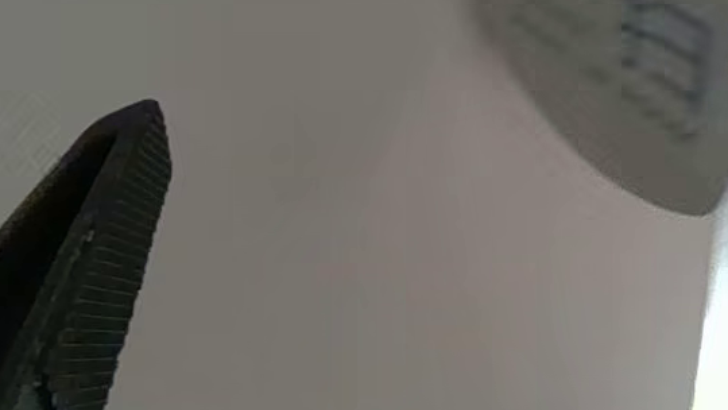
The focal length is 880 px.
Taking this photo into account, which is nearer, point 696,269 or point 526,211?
point 526,211

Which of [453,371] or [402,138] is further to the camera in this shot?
[453,371]

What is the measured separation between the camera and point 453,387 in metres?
0.396

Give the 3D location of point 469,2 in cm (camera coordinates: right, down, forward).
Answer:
(3.3, -6.3, 26.9)

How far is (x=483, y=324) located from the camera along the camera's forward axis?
377mm

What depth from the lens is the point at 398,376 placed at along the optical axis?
1.228 ft

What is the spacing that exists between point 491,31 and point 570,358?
21.0cm

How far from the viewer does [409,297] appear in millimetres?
345

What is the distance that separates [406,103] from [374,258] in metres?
0.066

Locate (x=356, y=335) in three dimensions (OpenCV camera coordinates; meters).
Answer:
(-0.002, 0.051, 0.346)

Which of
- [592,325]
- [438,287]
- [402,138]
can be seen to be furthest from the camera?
[592,325]

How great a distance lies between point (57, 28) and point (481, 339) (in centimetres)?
23.0

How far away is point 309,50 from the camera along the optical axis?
0.847ft

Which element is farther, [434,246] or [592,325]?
[592,325]

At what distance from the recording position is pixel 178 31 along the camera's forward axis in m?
0.238

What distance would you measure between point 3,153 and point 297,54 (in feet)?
0.278

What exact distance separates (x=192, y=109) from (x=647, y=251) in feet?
0.777

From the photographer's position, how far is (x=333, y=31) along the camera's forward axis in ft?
0.845

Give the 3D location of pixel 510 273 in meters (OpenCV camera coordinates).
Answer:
(0.061, 0.028, 0.363)

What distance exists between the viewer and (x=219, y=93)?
0.255 metres

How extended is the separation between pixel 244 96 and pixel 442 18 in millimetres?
66

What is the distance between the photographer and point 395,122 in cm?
28.8

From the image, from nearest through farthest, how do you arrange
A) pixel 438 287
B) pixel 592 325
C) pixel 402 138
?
pixel 402 138, pixel 438 287, pixel 592 325
